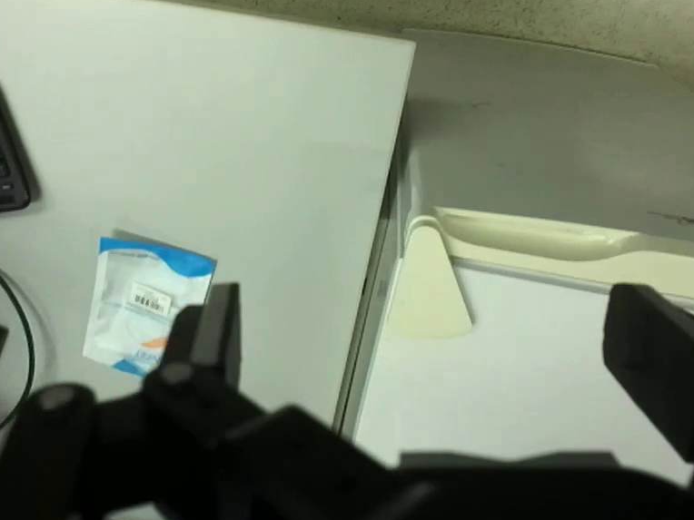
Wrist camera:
what depth is the white mini-fridge near column 515, row 379 at
[centimeters] Number only.
63.0
Next: the blue-and-white sachet near column 143, row 294 or the white desk near column 281, row 117, which is closer to the camera?
white desk
The spot at column 533, row 109 or the spot at column 93, row 42, farther from camera?
spot at column 533, row 109
For the spot at column 449, row 84 and the spot at column 468, row 157, how much farther from the camera is the first (centimeters)? Number only.
23.4
Pick the farther one: the spot at column 110, row 122 or the spot at column 325, row 359.
spot at column 325, row 359
Camera distance of the spot at column 497, row 416 (centimeters)? Number only.
65.3
